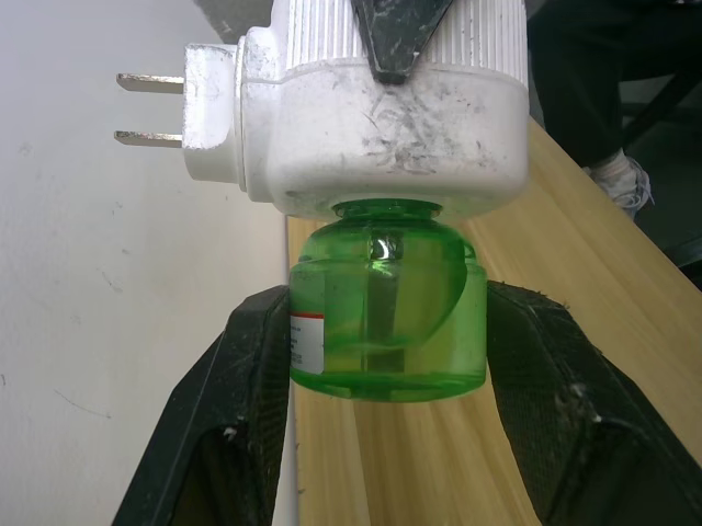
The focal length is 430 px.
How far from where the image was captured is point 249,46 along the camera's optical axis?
0.234 ft

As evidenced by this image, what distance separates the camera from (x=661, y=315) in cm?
25.9

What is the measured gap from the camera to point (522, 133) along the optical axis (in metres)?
0.072

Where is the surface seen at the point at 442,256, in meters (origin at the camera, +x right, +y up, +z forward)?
(0.017, 0.001, 0.079)

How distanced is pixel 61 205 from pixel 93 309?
0.224 ft

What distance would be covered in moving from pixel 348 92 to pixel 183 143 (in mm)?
34

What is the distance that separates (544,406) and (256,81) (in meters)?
0.070

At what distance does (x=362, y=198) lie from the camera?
0.074 meters

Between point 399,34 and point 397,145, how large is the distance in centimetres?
1.6

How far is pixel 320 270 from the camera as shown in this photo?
8.1 centimetres

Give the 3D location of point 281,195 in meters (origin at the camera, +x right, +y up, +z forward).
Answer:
(-0.012, 0.012, 0.079)

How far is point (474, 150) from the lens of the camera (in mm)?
67

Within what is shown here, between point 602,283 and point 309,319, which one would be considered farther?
point 602,283

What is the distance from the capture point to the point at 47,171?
258 mm

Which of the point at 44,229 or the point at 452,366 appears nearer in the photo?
the point at 452,366

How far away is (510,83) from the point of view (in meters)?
0.070

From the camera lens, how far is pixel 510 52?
70mm

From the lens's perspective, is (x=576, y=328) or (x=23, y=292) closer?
(x=576, y=328)

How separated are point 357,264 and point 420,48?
37 mm

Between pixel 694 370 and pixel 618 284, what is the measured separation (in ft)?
0.227

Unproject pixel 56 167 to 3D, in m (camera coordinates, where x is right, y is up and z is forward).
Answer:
(-0.182, 0.058, 0.266)

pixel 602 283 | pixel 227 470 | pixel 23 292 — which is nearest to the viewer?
pixel 227 470

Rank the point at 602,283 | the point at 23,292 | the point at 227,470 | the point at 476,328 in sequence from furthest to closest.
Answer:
the point at 602,283 → the point at 23,292 → the point at 476,328 → the point at 227,470
